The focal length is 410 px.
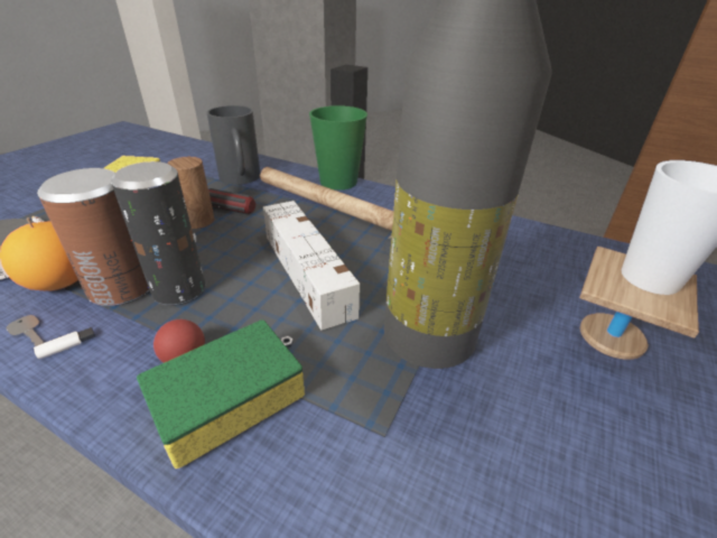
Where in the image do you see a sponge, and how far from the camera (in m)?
(220, 390), 0.288 m

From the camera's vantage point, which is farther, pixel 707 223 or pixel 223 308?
pixel 223 308

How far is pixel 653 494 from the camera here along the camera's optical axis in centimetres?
27.3

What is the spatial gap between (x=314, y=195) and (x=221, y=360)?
0.331 metres

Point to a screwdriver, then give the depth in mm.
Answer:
(232, 201), 558 mm

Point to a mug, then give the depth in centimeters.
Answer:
[225, 144], 61.0 centimeters

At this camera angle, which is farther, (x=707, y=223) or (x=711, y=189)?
(x=711, y=189)

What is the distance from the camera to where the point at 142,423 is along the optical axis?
0.307 meters

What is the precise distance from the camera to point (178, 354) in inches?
12.88

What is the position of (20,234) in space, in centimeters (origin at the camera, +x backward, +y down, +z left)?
(-39.1, -3.3, 32.5)

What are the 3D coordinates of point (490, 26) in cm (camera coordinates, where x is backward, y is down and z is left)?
(-21.4, -12.8, -6.9)

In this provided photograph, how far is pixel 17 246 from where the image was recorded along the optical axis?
0.384m

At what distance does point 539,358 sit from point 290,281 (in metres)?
0.261

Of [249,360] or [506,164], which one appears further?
[249,360]

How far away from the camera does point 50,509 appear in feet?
3.662

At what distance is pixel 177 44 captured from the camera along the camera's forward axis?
1614 mm

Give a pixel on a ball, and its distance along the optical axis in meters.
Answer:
(177, 339), 0.327 meters

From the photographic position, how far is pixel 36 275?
390 millimetres

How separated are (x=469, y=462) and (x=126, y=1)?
194.8 cm

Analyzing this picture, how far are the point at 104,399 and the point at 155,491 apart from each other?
0.098 metres

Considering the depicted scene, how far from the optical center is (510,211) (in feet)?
0.920
